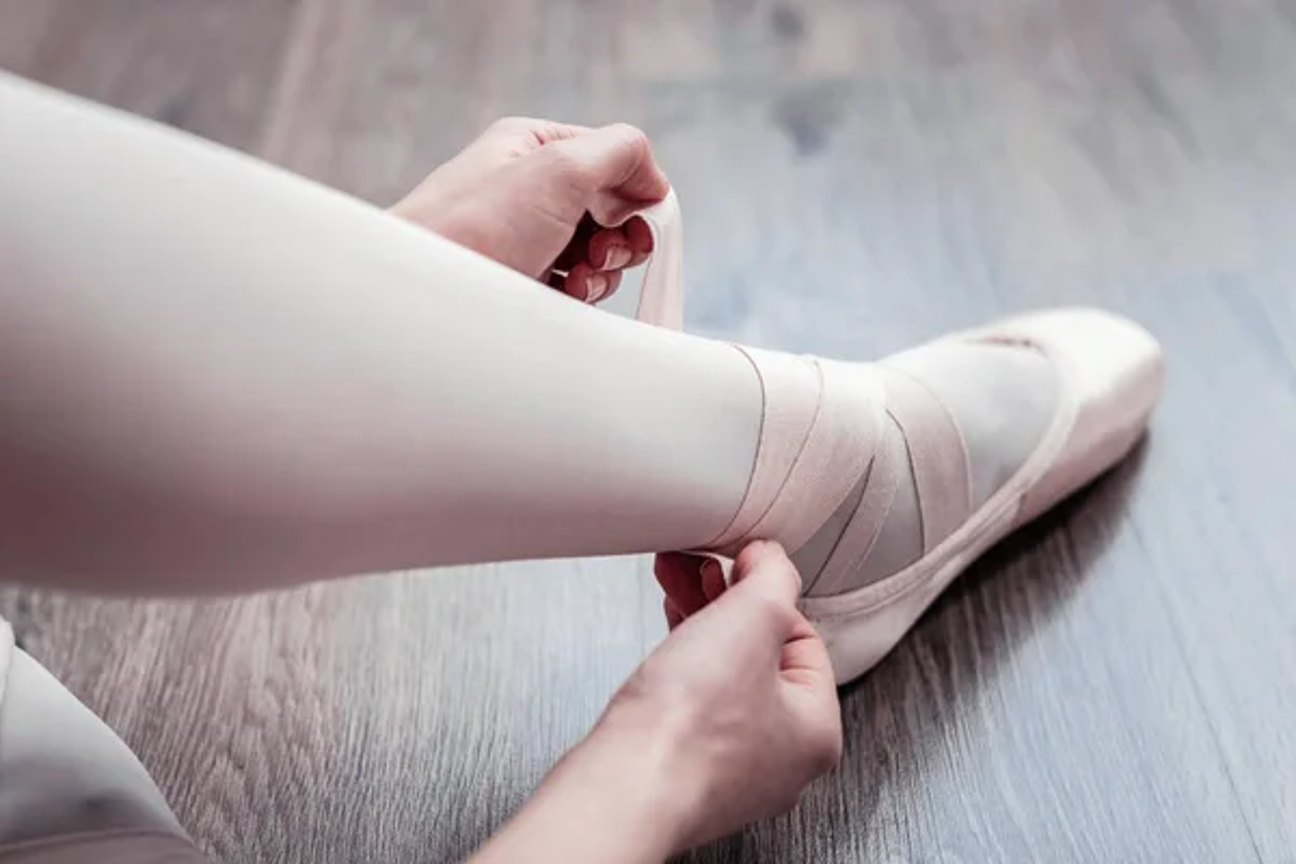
At what distance from the camera does the ballet pointe shoe at (916,452) appear?

Looks like 967 millimeters.

